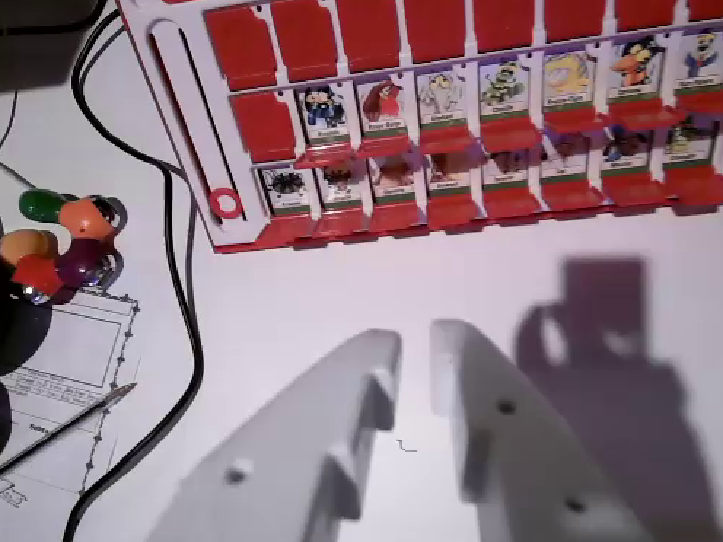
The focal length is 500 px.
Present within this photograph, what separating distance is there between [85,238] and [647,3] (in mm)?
336

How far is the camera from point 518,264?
0.957 feet

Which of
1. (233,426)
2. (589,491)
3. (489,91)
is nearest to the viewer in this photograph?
(589,491)

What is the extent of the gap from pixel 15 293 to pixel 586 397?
1.132ft

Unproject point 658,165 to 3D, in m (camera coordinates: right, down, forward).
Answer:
(0.158, -0.057, 0.269)

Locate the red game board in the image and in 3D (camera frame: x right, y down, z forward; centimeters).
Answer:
(458,80), at (4.9, -9.6, 25.6)

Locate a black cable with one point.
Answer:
[175,270]

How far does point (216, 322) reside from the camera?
0.318m

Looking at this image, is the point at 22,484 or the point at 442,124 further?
the point at 22,484

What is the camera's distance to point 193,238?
1.091 feet

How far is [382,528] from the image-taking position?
27.5 centimetres

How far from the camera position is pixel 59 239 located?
0.349 meters

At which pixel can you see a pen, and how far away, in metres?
(38,445), 0.320 metres

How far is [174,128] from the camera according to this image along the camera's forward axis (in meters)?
0.277

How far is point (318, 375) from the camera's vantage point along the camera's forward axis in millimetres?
84

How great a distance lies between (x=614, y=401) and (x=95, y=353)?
312mm

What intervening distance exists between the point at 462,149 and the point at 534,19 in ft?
0.215

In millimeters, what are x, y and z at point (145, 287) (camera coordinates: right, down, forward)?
(-141, 11, 332)

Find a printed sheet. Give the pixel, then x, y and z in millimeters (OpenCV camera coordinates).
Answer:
[72,372], at (-185, 65, 329)

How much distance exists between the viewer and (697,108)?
24.3 cm

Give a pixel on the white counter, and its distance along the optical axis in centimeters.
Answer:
(341,299), 30.7 centimeters
